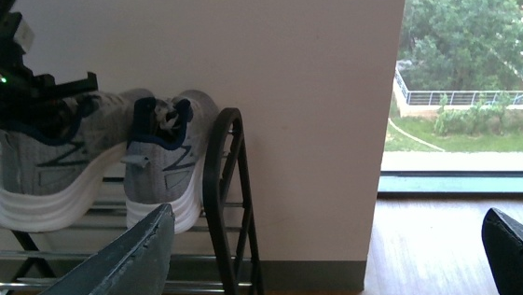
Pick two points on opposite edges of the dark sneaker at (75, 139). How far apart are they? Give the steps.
Actual size ≈ 12.4 cm
Opposite edges: (75, 97), (75, 219)
Size in pixels = 219 - 97 = 122 px
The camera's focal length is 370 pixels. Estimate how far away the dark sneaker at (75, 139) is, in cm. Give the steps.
Distance from the camera = focal length · actual size / size in pixels = 370 · 12.4 / 122 = 37.6 cm
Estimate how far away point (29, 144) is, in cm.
33.3
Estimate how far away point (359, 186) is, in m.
0.708
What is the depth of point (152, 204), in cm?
41.2
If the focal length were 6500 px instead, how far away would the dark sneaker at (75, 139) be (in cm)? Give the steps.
Distance from the camera = focal length · actual size / size in pixels = 6500 · 12.4 / 122 = 660.7 cm
